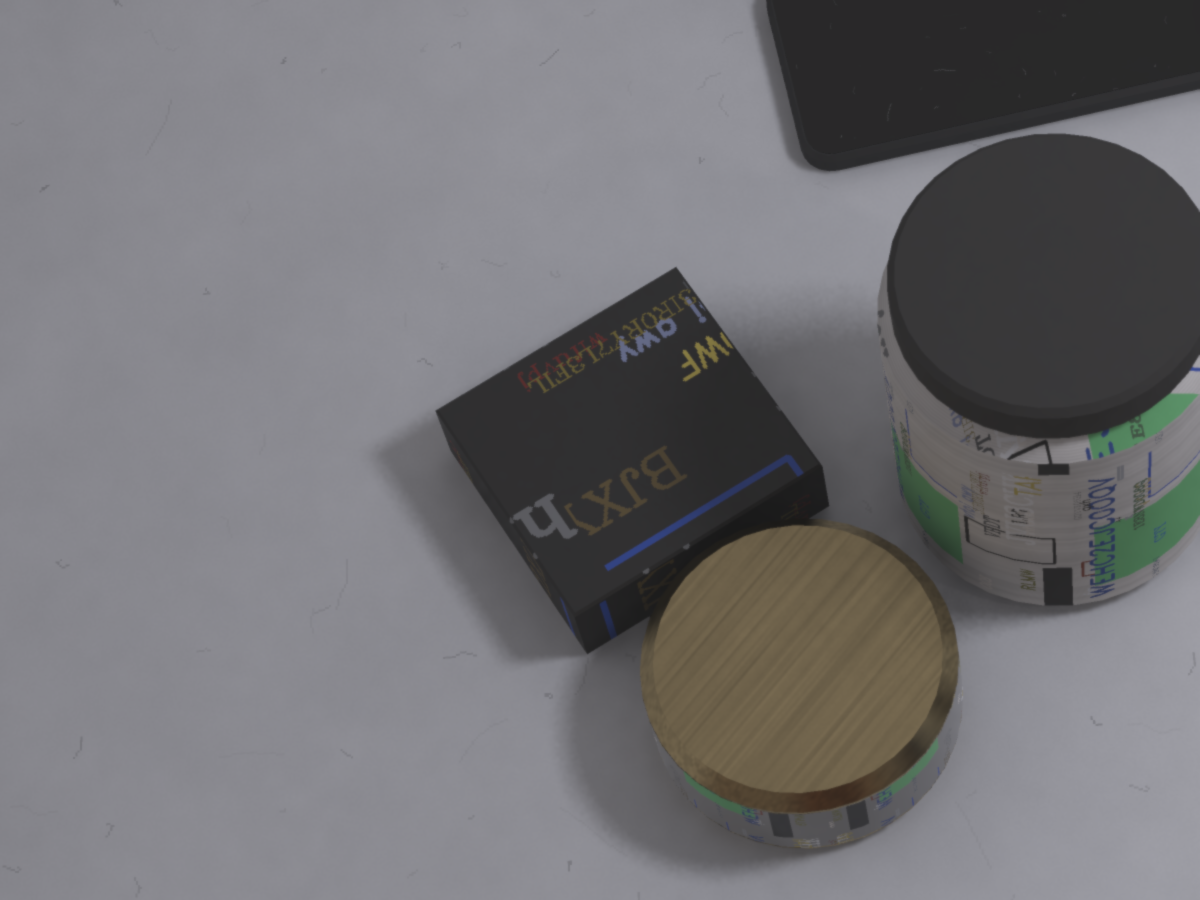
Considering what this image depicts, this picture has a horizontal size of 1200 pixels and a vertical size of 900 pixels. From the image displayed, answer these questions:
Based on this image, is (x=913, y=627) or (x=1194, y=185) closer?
(x=913, y=627)

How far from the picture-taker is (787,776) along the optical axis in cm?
90.7

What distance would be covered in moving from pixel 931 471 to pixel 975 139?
152 millimetres

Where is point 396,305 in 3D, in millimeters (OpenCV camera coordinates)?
(-60, -43, 1027)

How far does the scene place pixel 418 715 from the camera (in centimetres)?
96.8

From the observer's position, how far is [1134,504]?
2.961 feet

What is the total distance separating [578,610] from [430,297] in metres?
0.128

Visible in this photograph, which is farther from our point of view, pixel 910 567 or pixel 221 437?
pixel 221 437

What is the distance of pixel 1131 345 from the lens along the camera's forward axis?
86.2 cm

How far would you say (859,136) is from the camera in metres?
1.023

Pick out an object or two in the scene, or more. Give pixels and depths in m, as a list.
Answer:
- box (629,454): 0.965 m
- can (802,682): 0.919 m

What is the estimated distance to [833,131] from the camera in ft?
3.361

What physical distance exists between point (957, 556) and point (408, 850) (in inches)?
6.68

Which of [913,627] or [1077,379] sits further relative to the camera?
[913,627]

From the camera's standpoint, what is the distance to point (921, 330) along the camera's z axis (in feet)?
2.860

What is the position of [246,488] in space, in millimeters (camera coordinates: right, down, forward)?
(-102, 11, 1007)

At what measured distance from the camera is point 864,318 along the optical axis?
100.5cm

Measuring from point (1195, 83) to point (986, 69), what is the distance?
2.40 inches
